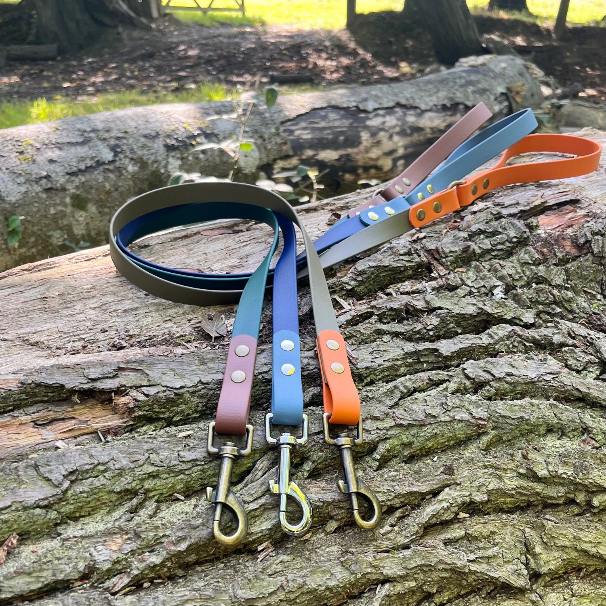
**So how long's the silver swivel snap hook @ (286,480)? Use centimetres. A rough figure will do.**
about 7 centimetres

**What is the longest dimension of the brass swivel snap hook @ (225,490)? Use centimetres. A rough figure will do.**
about 7 centimetres

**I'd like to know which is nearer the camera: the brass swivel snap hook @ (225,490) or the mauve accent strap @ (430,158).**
the brass swivel snap hook

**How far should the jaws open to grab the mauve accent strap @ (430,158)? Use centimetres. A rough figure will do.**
about 2 centimetres

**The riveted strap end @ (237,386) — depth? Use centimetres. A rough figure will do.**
about 42 centimetres

